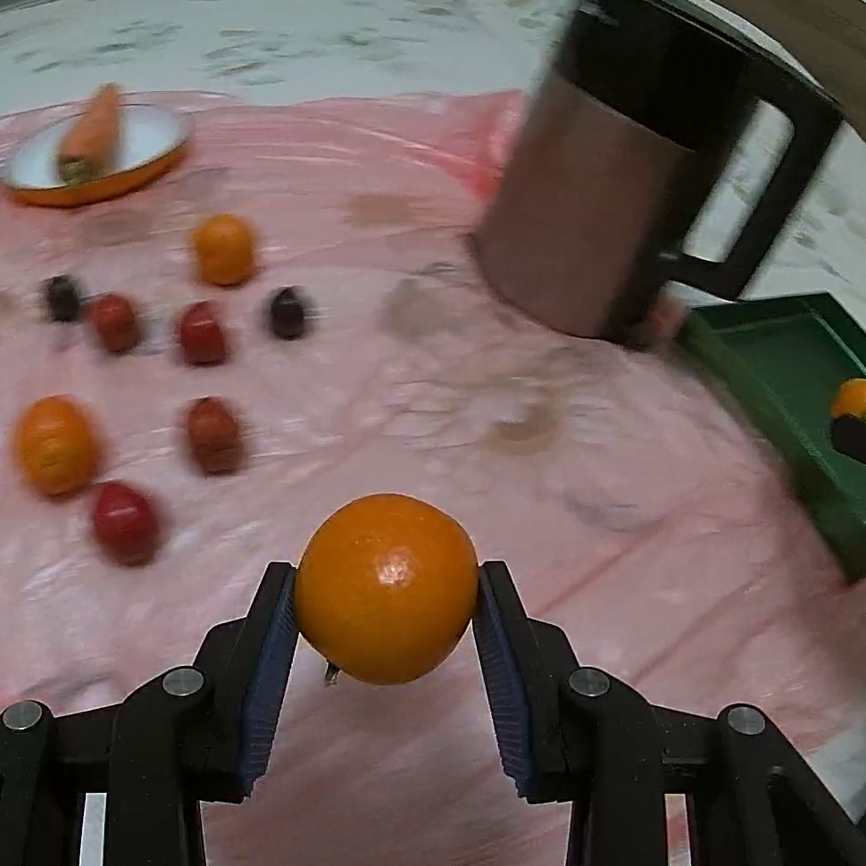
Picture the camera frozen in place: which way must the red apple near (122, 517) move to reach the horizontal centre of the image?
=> Right.
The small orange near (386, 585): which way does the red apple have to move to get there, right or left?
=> Right.
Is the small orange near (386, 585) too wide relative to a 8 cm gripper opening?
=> No.
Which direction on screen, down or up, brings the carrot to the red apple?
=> Down.
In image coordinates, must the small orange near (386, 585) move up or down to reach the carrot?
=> Up.
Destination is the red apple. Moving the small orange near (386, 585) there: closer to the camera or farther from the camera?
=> Farther.
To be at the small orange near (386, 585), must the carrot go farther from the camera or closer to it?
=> Closer.
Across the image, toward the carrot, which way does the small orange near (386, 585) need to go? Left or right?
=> Left.
